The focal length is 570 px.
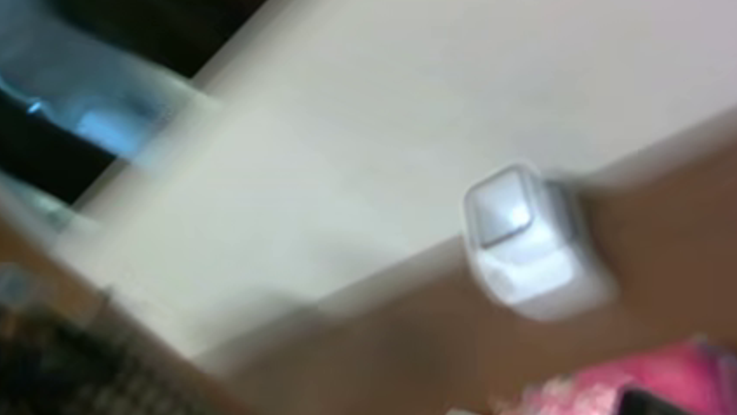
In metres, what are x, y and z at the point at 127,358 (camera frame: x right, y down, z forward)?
(-0.277, 0.174, 0.616)

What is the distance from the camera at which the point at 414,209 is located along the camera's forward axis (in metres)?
0.737

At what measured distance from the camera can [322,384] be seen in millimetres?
719

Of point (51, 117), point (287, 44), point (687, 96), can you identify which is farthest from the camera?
point (51, 117)

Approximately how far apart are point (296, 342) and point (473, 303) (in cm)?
33.9

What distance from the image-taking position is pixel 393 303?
742 mm

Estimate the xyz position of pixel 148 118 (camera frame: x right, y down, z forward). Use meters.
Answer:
(-0.311, -0.125, 0.776)

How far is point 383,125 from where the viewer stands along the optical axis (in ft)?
2.194

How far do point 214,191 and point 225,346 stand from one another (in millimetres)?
381

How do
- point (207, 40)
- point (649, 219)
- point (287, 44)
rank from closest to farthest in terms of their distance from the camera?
point (649, 219) < point (287, 44) < point (207, 40)

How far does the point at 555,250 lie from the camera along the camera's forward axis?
0.527 meters

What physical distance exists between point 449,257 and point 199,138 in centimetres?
36.4

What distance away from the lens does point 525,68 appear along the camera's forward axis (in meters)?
0.591

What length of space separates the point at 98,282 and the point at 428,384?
72.3cm

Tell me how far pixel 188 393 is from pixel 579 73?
0.563 metres

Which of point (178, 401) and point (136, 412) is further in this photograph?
point (178, 401)

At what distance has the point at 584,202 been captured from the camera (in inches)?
24.24

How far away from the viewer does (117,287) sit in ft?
3.332

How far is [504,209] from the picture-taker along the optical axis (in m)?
0.568

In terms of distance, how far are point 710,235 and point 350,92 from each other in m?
0.375

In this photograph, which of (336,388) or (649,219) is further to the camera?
(336,388)

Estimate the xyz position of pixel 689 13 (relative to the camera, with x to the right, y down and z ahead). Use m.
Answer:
(0.277, -0.169, 0.528)

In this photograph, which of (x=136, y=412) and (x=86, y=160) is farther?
(x=86, y=160)
